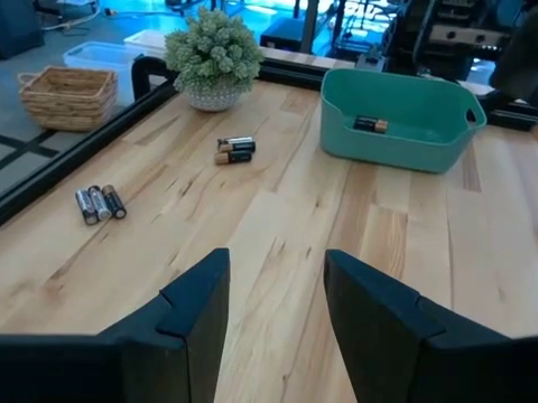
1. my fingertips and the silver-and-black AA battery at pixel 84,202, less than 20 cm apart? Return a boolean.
false
